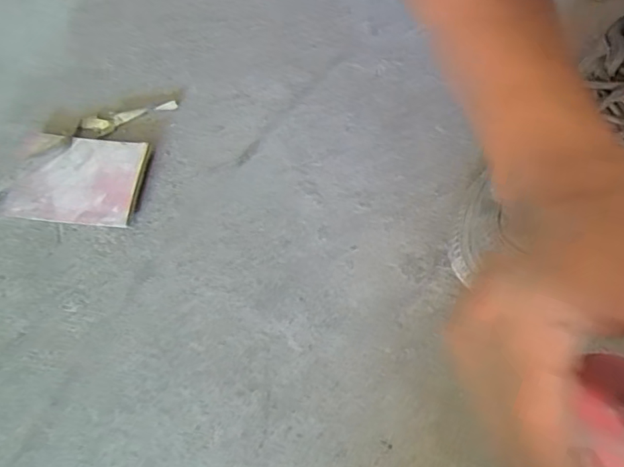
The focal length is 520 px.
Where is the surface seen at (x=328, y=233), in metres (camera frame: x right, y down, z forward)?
(0.015, 0.000, 0.421)

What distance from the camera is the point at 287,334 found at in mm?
397

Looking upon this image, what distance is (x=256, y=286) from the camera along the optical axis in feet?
1.351

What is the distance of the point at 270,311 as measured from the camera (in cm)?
40.4

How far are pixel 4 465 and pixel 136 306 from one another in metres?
0.129

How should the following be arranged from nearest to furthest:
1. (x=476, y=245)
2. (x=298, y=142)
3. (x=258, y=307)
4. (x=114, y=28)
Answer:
1. (x=476, y=245)
2. (x=258, y=307)
3. (x=298, y=142)
4. (x=114, y=28)

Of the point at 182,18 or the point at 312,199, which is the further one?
the point at 182,18

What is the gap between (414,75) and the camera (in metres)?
0.466

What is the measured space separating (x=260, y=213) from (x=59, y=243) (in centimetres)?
15.8

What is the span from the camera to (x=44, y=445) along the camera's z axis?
0.381m

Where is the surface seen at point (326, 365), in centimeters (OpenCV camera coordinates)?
(1.2, 9.7, 38.6)

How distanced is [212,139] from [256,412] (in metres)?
0.229

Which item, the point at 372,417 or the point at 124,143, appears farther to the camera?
the point at 124,143

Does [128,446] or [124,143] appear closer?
[128,446]

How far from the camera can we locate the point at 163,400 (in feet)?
1.268

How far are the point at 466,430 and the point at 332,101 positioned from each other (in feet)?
0.948

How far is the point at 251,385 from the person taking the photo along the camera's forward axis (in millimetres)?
386

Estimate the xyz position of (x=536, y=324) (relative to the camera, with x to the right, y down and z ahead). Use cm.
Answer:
(6.5, 2.6, 14.6)

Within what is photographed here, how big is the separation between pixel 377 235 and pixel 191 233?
14.9cm

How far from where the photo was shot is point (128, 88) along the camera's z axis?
49.3cm

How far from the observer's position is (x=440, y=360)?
379 millimetres

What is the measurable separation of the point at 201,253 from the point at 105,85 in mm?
189

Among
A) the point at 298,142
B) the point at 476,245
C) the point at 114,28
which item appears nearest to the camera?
the point at 476,245
